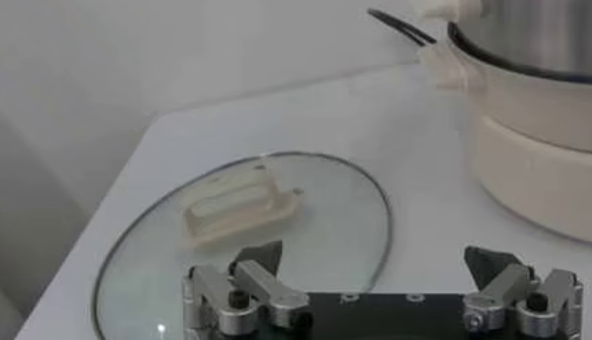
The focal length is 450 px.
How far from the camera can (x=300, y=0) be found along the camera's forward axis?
63.6cm

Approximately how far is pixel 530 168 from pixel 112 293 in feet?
1.210

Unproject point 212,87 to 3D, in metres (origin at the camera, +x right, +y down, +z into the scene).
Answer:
(-0.127, -0.128, 0.716)

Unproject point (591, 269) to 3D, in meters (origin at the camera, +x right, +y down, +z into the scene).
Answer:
(0.222, 0.075, 0.319)

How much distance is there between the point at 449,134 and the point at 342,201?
162 mm

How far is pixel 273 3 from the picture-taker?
25.20 inches

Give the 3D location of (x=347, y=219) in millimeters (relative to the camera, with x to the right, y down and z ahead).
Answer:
(49, 46, 426)

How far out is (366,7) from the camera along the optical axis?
63.8cm

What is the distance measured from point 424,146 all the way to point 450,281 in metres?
0.193

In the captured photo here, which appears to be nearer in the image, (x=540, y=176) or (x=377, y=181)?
(x=540, y=176)

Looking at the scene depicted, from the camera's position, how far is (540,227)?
0.363 m

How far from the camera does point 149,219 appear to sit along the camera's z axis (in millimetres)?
502

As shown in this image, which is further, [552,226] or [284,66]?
[284,66]

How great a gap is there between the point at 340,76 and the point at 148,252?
39.2 centimetres

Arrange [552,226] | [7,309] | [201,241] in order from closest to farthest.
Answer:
[552,226] → [201,241] → [7,309]

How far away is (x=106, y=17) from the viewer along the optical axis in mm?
660

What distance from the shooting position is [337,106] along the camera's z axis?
0.625m

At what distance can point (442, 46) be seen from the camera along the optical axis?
372mm

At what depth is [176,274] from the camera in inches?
16.39

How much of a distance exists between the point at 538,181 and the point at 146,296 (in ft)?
1.100

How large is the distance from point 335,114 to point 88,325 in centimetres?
36.4

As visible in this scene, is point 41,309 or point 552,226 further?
point 41,309

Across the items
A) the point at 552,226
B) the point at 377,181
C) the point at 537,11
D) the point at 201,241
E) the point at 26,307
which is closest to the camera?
the point at 537,11
